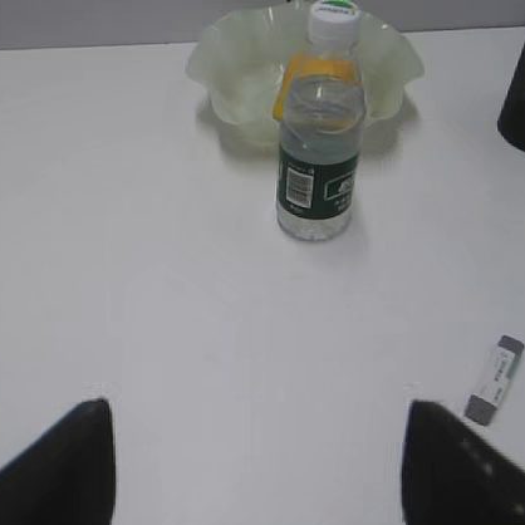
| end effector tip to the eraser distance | 12 inches |
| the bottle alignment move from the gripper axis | 2 inches to the right and 1 inch up |
